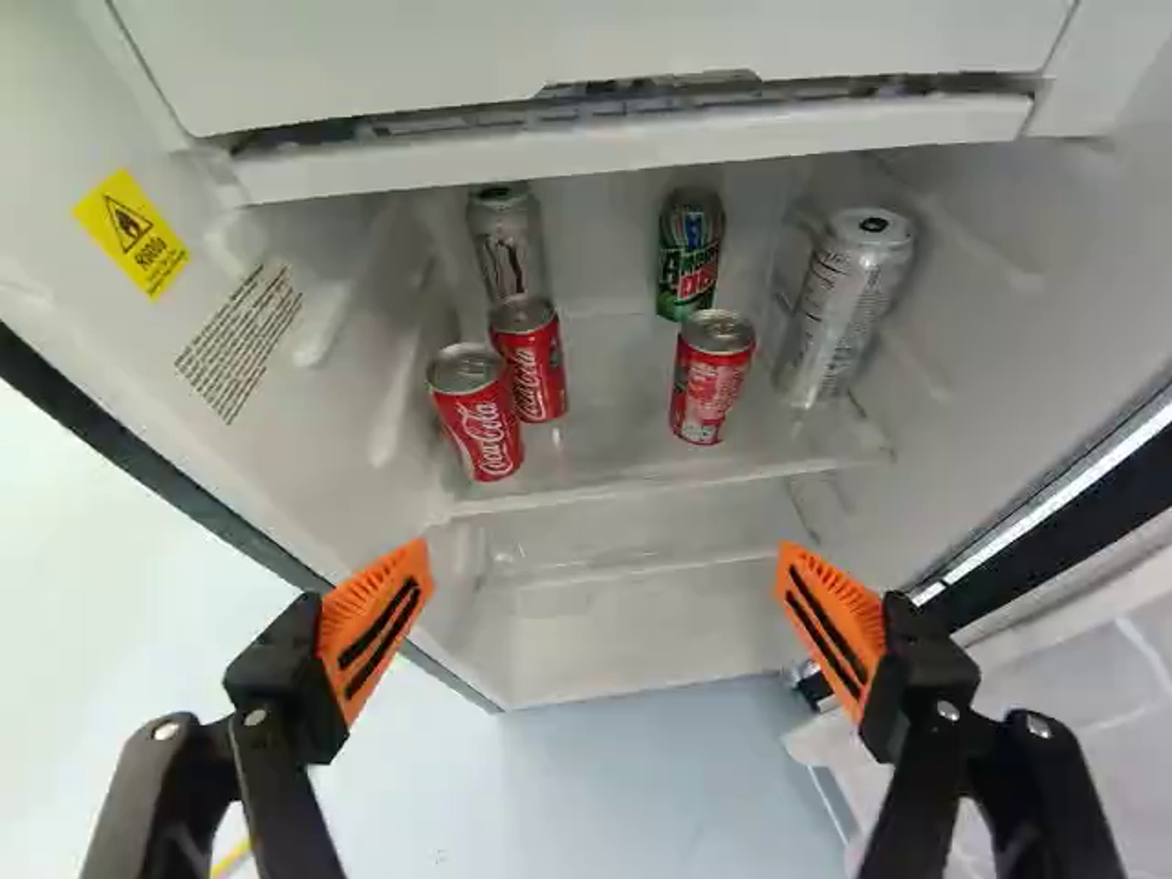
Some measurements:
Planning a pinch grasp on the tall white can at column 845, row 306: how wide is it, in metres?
0.06 metres
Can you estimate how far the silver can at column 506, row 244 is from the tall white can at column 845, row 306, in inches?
11 inches
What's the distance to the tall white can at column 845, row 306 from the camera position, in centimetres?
32 centimetres
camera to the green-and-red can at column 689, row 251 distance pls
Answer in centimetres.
43 centimetres
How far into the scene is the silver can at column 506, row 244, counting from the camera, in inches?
15 inches
